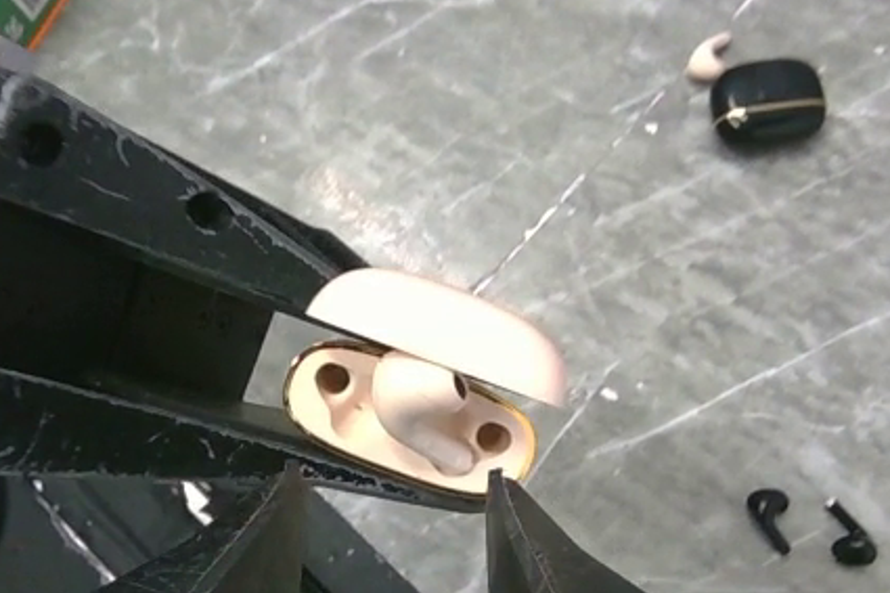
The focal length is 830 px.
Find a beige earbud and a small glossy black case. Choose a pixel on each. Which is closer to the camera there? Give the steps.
Beige earbud: pixel (436, 420), depth ≈ 16.1 cm
Small glossy black case: pixel (771, 99), depth ≈ 39.7 cm
Comparison: 16.1 < 39.7
Closer: beige earbud
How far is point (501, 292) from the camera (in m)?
0.422
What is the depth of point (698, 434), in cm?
39.5
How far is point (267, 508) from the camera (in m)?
0.124
